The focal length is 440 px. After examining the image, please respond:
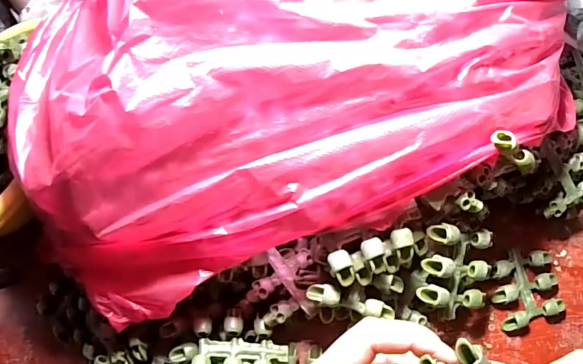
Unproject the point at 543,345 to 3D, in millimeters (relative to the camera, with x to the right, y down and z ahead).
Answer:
(188, 121, 270)

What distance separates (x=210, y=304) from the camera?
0.296m

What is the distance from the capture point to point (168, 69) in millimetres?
206

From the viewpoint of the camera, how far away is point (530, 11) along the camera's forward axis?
24.5cm

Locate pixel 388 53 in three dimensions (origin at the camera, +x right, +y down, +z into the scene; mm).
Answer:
(50, -72, 228)

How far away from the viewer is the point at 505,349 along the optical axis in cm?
27.3

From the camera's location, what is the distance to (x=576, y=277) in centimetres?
29.0

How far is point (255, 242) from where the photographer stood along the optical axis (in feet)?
0.816

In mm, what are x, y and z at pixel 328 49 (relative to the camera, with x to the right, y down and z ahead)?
(17, -71, 223)

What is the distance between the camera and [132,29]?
19.2 cm

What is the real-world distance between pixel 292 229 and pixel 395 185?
0.065 m

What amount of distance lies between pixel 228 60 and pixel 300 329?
186 mm

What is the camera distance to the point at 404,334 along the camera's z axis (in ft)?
0.637

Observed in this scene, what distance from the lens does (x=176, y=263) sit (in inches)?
10.12

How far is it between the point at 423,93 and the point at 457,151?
0.042 metres
